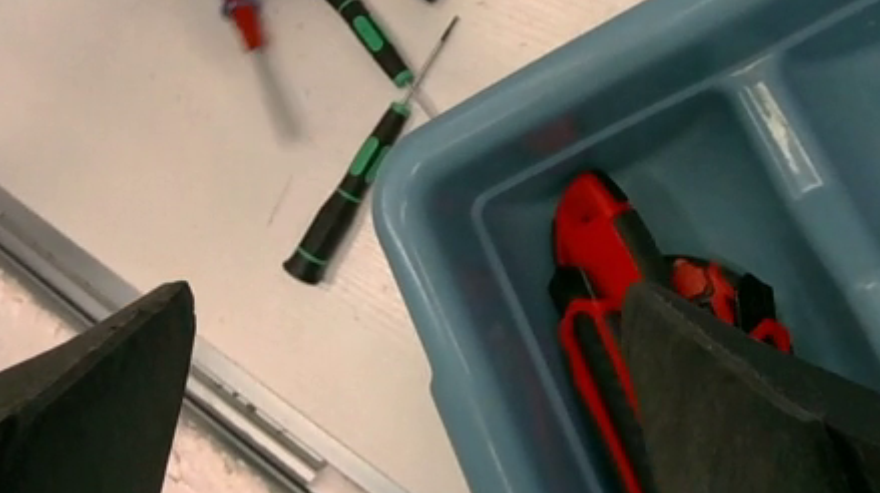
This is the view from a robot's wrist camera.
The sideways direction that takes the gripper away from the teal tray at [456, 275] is left.
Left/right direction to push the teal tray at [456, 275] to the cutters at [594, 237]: right.
